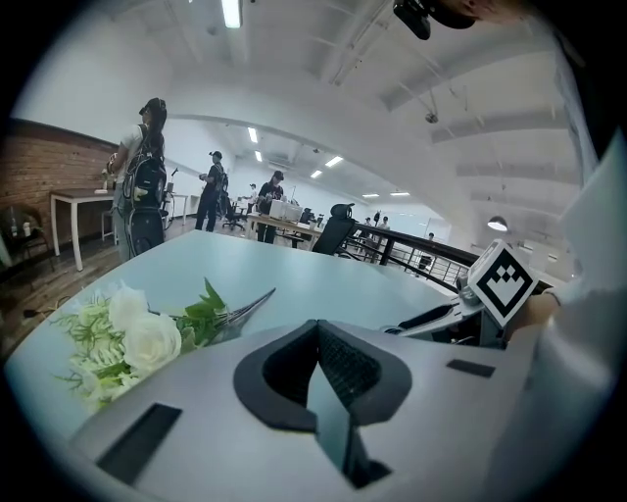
(1) what depth is the surface at [360, 154] at
Solution: Approximately 2.32 m.
(2) Which is farther from the spot the photo was taken from, the surface at [302, 175] or the surface at [395, 139]?
Solution: The surface at [302, 175].
(3) whats closer to the camera the surface at [368, 325] or the surface at [182, 180]
Solution: The surface at [368, 325].
(4) Camera-to-surface at [335, 196] range?
Solution: Approximately 5.38 m.
(5) Depth of the surface at [215, 288] from the viewer?
Solution: Approximately 0.24 m.
